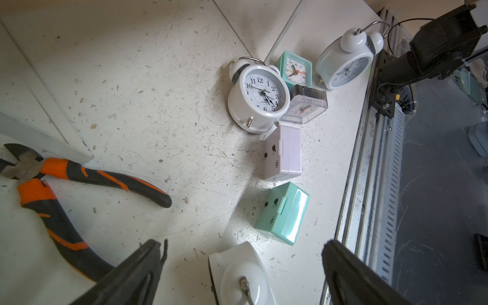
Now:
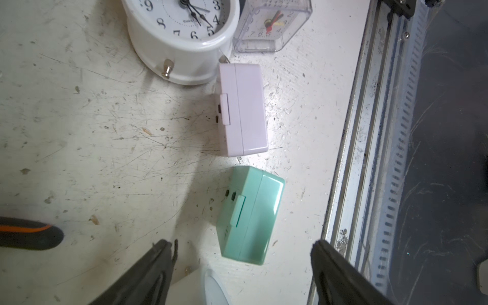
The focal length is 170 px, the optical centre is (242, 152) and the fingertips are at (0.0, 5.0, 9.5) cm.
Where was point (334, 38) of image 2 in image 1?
[339, 122]
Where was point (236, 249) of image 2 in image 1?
[279, 229]
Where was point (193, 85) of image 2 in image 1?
[255, 133]
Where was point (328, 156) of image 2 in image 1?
[335, 199]
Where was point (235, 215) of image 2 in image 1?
[281, 207]
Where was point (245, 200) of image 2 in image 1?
[286, 199]
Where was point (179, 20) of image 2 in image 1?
[259, 101]
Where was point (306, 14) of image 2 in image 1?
[324, 108]
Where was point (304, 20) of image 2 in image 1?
[323, 111]
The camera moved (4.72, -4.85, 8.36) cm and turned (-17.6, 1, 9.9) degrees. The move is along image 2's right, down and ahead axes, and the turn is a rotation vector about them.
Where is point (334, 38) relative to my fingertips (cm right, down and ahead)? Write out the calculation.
Match in image 1: (339, 122)
Lens distortion: small
Without the rotation = (339, 122) rotated by (17.6, -1, -9.9) degrees = (335, 45)
Disparity in y = 45 - 38 = 7 px, too small to triangulate
Estimated depth ≈ 22.4 cm
Right of the camera ≈ 12.1 cm
Down from the camera ≈ -14.1 cm
Offset = (right, down, depth) - fingertips = (12.1, -14.1, 22.4) - (0.0, 5.0, 9.5) = (12.1, -19.1, 12.9) cm
If I closed now, would that point be between the fingertips? no
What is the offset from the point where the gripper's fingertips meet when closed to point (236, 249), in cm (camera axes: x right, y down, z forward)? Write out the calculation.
Match in image 1: (279, 229)
Lens distortion: small
Without the rotation = (279, 229) rotated by (17.6, -1, -9.9) degrees = (281, 166)
Disparity in y = 166 - 249 = -83 px
Pixels from centre = 166 - 152 = 14 px
Depth = (focal length × move down - pixels from centre × move ahead) / disparity = (170 × (-4.85) - 14 × 8.36) / (-83) = (-824.5 - 117.04) / (-83) = -941.54 / (-83) = 11.3 cm
Right of the camera ≈ -0.4 cm
Down from the camera ≈ 6.0 cm
Offset = (right, down, depth) - fingertips = (-0.4, 6.0, 11.3) - (0.0, 5.0, 9.5) = (-0.4, 1.0, 1.8) cm
If I closed now, would that point be between the fingertips? maybe
